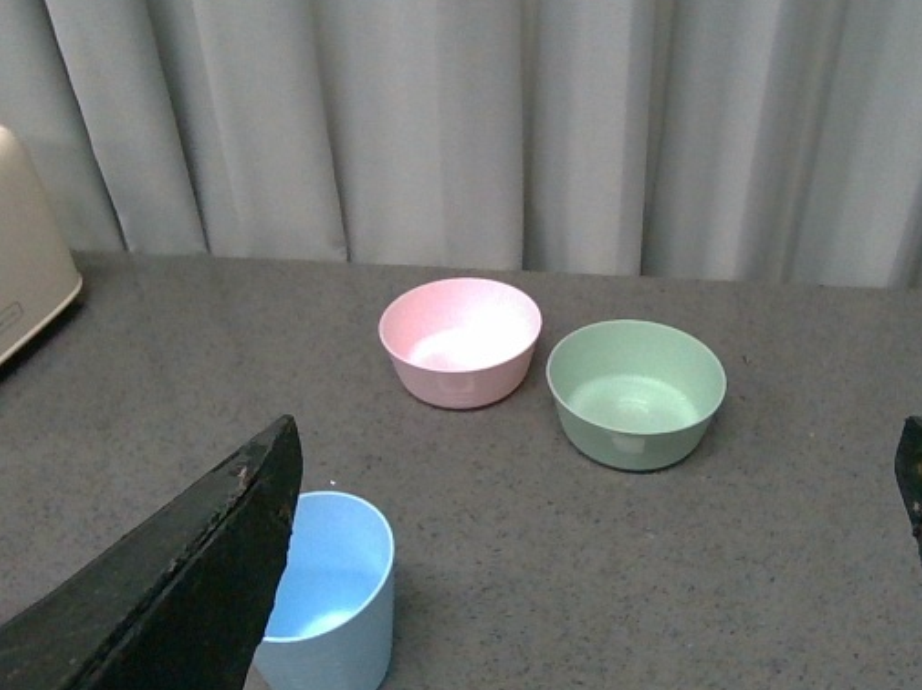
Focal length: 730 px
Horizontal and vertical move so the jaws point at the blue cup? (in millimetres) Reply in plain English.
Shift it 91 millimetres left and 215 millimetres down.
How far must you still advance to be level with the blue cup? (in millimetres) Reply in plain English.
Approximately 103 millimetres.
